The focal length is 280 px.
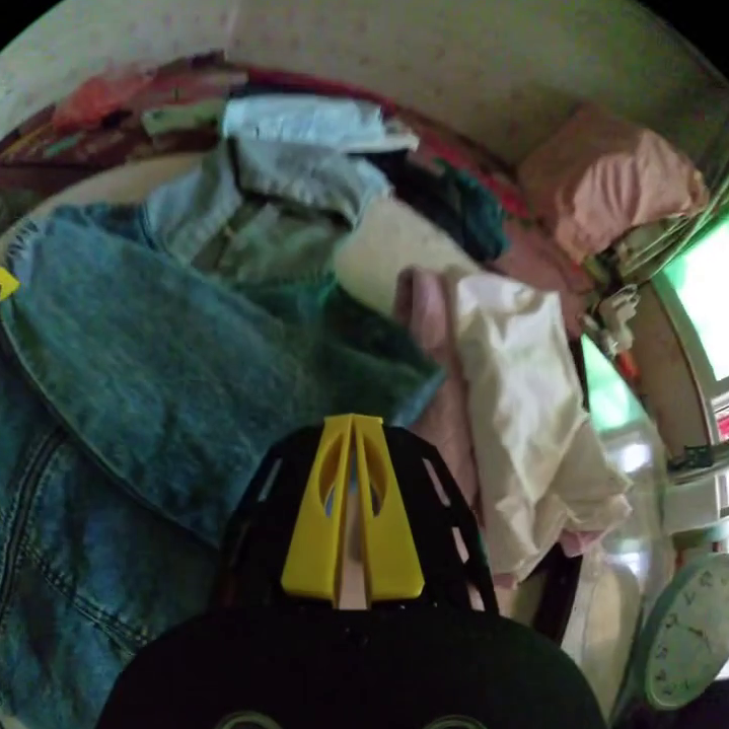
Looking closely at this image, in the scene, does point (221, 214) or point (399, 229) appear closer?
point (221, 214)

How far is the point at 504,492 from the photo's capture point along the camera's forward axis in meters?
0.211

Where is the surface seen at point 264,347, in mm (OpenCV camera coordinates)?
(-88, -17, 243)

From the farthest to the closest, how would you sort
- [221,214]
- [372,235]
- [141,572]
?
[372,235] → [221,214] → [141,572]

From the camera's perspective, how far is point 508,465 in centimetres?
21.6

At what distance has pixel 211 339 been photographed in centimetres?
22.6

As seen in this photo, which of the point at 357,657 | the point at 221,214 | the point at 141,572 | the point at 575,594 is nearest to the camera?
the point at 357,657

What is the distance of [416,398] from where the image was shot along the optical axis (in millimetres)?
232

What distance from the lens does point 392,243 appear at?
1.462 feet

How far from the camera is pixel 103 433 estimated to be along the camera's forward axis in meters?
0.157

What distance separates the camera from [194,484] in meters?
0.172

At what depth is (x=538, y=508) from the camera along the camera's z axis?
0.750 ft

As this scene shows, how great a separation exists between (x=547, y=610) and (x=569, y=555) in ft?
0.344

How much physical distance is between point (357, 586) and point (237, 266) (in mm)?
351

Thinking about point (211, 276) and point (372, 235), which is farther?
point (372, 235)

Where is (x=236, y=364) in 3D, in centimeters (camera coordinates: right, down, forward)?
(-10.7, -0.3, 22.5)

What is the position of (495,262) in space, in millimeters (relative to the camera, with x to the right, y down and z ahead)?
(348, -285, 707)

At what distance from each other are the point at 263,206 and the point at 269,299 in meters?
0.181

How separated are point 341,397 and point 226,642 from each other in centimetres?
20.1

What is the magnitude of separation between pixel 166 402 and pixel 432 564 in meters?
0.220

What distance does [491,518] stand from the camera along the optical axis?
211 millimetres

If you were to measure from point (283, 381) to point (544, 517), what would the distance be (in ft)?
0.929
